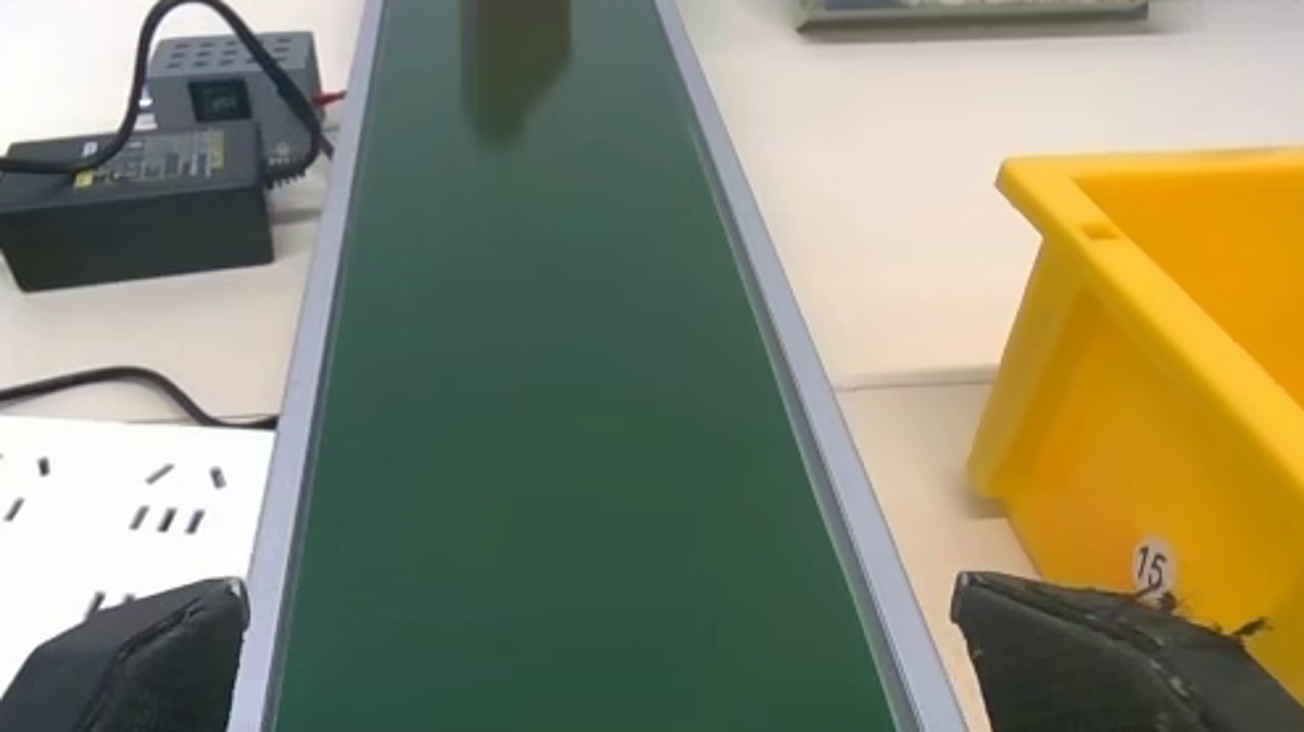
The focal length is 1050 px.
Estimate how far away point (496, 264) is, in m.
0.23
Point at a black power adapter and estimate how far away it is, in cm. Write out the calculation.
Location: (177, 206)
Opposite edges: (121, 151), (136, 277)
Apparent size = √((136 − 121)² + (277 − 151)²) = 127 px
Real size ≈ 4.5 cm
Depth = focal length × real size ÷ apparent size = 1050 × 4.5 ÷ 127 = 37.2 cm
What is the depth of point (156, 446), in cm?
25.1
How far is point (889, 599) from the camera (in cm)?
15.5
